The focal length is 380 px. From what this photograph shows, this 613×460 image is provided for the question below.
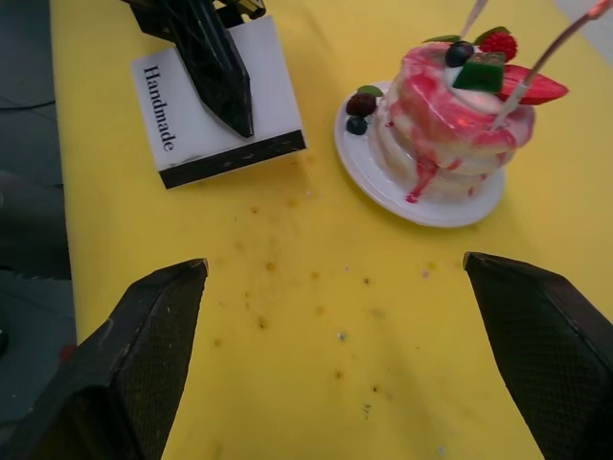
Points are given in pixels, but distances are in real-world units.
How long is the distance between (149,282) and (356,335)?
0.135 metres

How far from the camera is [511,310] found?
81 millimetres

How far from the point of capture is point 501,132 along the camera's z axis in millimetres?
187

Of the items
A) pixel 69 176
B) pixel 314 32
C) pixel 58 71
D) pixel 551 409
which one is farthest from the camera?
pixel 314 32

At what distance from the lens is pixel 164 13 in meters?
0.185

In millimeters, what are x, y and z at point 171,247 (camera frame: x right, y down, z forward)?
(-68, 10, 191)

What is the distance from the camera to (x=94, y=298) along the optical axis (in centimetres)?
17.2

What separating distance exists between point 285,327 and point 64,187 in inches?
5.42

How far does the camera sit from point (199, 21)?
0.575 feet

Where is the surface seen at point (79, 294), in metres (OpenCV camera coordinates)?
(-0.105, 0.031, 0.172)

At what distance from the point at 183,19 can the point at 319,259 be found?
0.452ft

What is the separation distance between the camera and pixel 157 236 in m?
0.192

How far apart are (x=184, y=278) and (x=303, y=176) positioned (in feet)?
0.505

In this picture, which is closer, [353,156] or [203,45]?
[203,45]

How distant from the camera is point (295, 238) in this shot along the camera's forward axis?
0.686 ft

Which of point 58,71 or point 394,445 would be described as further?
point 58,71

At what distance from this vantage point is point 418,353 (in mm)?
193

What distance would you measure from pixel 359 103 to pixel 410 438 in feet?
0.627

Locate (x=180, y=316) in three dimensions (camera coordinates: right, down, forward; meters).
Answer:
(-0.028, 0.020, 0.082)

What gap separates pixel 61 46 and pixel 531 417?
30.3 centimetres

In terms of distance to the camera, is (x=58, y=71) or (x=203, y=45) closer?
(x=203, y=45)

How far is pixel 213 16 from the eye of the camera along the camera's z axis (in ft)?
0.583

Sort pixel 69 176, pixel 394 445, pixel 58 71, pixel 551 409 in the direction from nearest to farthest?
pixel 551 409, pixel 394 445, pixel 69 176, pixel 58 71
